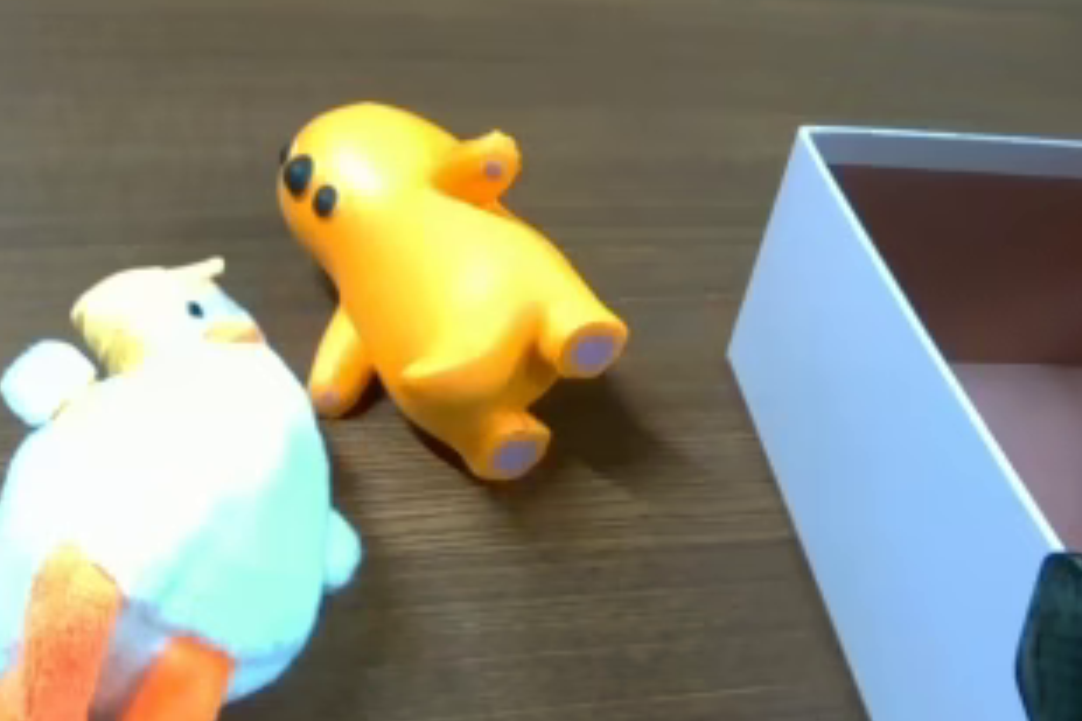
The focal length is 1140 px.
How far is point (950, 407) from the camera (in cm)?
25.1
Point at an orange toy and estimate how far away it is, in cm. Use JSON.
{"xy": [467, 320], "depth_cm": 30.6}
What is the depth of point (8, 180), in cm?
42.6
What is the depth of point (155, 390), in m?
0.248
